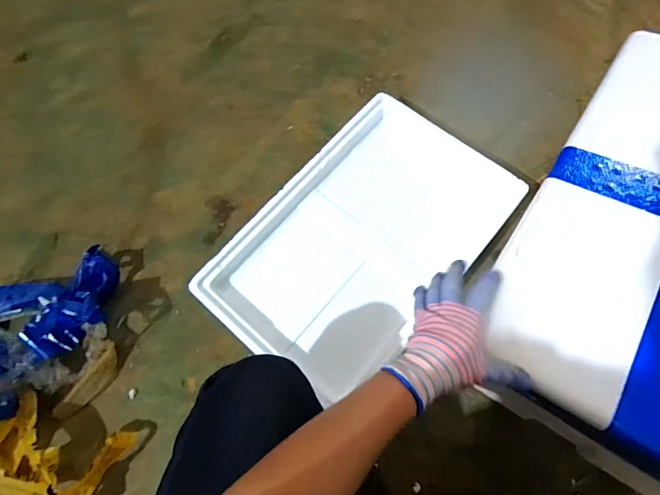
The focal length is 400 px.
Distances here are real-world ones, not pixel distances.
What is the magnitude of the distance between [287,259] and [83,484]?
47.0 cm

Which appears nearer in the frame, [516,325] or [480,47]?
[516,325]

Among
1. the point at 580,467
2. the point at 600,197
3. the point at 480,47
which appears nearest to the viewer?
the point at 600,197

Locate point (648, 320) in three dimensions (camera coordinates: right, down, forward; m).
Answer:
(0.323, 0.074, 0.375)

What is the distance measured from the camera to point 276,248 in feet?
2.461

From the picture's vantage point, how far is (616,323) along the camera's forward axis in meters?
0.379

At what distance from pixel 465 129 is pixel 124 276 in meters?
0.748

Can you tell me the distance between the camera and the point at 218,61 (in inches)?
37.32

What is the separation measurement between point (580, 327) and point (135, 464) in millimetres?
697

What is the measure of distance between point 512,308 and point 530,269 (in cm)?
5.3

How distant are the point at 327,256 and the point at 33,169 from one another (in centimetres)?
70.0

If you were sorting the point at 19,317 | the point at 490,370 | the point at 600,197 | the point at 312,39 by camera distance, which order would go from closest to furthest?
1. the point at 490,370
2. the point at 600,197
3. the point at 19,317
4. the point at 312,39

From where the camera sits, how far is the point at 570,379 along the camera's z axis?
380 millimetres

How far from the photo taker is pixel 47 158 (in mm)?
953

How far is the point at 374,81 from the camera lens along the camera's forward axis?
0.874m

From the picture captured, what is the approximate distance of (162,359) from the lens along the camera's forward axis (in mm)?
737

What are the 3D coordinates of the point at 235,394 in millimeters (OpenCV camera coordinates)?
(-107, 168, 463)

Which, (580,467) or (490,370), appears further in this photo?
(580,467)

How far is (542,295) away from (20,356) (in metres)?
0.780

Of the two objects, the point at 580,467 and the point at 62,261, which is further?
the point at 62,261

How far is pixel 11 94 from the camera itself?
1.066 meters

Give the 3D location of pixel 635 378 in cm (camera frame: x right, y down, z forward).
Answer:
(29.4, 12.6, 35.7)

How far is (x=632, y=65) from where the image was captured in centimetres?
50.8
